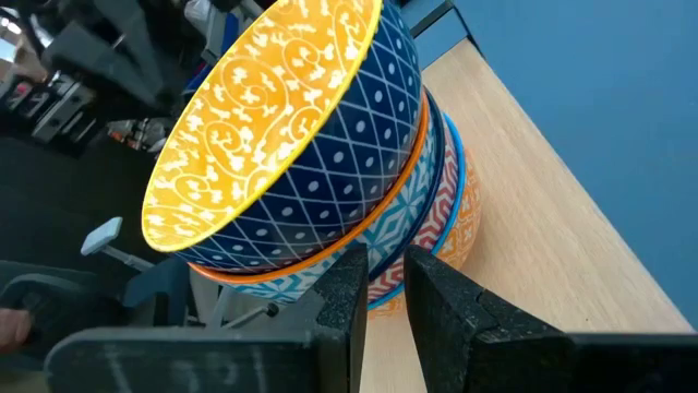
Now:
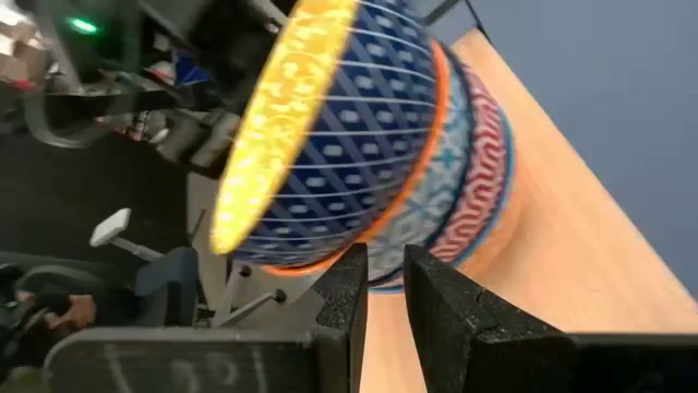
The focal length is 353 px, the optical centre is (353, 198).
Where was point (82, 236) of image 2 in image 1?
[73, 244]
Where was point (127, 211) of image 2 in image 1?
[118, 220]
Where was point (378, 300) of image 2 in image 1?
hidden
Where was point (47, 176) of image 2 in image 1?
[40, 183]
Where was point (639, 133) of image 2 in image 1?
[632, 148]
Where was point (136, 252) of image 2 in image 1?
[128, 262]
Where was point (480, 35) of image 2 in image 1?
[471, 46]
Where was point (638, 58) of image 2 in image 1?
[630, 73]
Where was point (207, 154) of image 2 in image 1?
hidden
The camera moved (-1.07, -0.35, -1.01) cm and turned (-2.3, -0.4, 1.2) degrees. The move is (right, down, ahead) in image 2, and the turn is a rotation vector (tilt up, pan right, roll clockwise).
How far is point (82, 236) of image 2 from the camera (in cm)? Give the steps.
Match in image 1: (73, 244)
Lens distortion: small
Without the rotation = (73, 244) rotated by (2.3, 0.4, -1.2) degrees = (79, 235)
Disparity in x = 79 − 82 = -3 px, too small to triangulate
Estimated depth ≈ 177.7 cm
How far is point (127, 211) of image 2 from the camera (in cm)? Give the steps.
Match in image 1: (118, 220)
Lens distortion: small
Without the rotation = (118, 220) rotated by (2.3, 0.4, -1.2) degrees = (122, 211)
Disparity in x = 122 − 127 = -5 px, too small to triangulate
Estimated depth ≈ 144.0 cm
